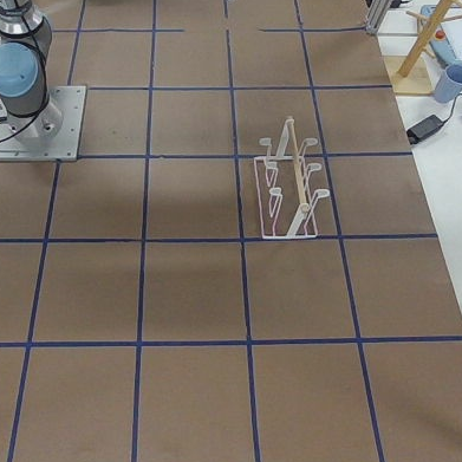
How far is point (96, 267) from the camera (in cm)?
102.8
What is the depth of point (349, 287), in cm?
100.2
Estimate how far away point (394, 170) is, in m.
1.152
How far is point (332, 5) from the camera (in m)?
1.474
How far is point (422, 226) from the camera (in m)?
1.075
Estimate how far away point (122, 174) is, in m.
1.156
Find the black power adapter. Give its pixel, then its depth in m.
(423, 129), 1.284 m
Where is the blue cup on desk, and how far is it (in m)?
(454, 78), 1.304 m
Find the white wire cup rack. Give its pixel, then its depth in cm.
(287, 200), 111.0 cm
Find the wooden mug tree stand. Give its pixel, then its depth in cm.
(414, 72), 140.3 cm
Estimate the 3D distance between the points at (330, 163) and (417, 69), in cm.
53.9
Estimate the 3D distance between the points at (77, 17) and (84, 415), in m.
1.177
